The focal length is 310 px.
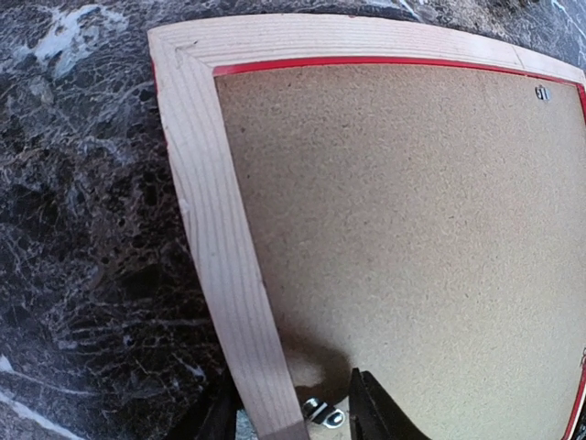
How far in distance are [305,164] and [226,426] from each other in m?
0.085

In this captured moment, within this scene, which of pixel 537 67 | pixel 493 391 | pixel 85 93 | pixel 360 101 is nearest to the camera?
pixel 85 93

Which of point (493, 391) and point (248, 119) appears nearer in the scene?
point (248, 119)

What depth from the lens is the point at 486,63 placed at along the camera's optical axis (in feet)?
0.412

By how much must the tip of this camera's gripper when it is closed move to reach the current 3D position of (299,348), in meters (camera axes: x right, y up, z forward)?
(0.002, 0.013, 0.004)

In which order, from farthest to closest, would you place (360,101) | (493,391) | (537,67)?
(537,67) > (493,391) > (360,101)

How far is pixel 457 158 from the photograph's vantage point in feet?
0.398

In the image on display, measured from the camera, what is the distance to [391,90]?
11.0cm

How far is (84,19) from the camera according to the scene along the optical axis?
0.075m

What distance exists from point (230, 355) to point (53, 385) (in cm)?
6.4

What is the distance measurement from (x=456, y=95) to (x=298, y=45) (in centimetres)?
8.2

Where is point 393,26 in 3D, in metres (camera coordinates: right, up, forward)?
(0.044, 0.079, 0.106)

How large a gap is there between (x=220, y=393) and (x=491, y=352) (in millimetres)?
132

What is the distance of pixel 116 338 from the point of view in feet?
0.273

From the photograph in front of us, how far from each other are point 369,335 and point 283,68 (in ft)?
0.314

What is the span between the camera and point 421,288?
0.366ft

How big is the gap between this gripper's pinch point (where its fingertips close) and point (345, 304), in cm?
3.3

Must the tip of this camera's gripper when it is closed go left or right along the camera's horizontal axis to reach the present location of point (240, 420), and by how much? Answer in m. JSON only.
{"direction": "left", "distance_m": 0.018}

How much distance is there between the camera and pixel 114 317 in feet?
0.273

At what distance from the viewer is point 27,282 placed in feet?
0.240

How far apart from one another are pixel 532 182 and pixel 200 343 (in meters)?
0.187

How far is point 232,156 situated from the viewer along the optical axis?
0.090m

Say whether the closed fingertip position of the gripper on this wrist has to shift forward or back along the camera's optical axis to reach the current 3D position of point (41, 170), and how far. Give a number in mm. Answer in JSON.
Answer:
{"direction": "back", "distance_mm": 18}

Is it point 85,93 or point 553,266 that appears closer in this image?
point 85,93

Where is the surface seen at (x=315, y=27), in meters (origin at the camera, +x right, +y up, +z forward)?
(0.010, 0.066, 0.092)

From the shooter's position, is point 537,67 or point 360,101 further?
point 537,67

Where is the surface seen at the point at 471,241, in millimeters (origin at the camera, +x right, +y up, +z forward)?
(82, -9, 122)
